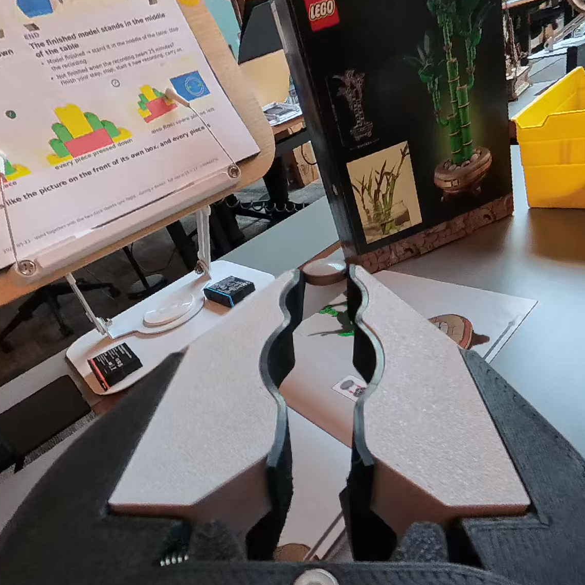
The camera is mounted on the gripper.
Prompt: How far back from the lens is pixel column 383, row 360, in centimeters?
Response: 9.0 cm.

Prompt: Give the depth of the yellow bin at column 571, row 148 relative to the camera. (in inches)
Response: 15.2 in.

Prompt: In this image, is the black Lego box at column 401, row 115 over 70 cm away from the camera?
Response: Nope.

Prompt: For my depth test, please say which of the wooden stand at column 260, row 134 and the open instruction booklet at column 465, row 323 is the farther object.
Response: The wooden stand.

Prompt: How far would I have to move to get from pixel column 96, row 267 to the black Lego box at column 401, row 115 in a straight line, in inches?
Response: 128.2 in.

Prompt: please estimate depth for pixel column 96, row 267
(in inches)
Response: 127.9 in.

